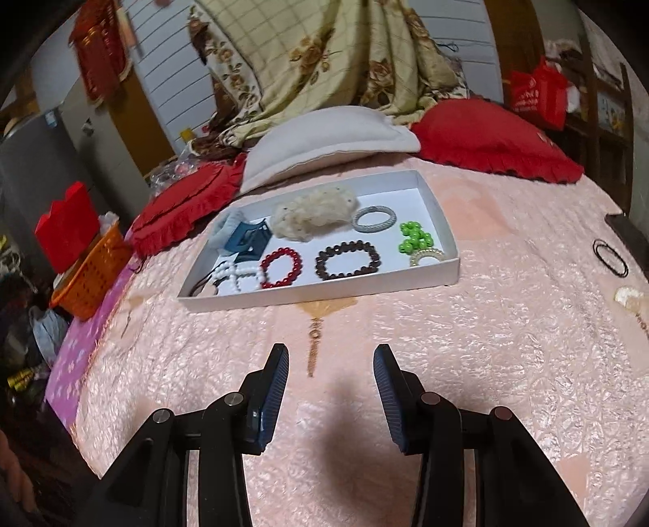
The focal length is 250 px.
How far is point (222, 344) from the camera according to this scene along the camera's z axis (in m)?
0.255

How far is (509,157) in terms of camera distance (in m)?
0.313

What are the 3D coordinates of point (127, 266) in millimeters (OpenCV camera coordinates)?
(-553, -59, 532)

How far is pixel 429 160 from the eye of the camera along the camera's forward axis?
1.310 ft

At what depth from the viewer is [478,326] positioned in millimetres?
187

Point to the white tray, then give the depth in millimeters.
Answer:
(320, 292), 250 millimeters

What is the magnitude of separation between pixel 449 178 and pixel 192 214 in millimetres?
477

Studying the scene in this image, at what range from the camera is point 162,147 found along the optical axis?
1037 millimetres

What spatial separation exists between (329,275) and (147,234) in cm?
49.0

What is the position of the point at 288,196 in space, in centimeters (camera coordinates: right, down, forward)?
(-6.1, -14.7, 38.2)

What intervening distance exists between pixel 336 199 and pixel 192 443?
32.0 centimetres

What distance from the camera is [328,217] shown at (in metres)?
0.309

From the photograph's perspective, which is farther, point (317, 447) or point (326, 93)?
point (326, 93)

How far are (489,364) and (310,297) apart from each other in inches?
7.16

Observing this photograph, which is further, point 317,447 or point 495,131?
point 495,131

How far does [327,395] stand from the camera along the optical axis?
7.48 inches

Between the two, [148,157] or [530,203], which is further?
[148,157]

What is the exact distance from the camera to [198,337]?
273 mm
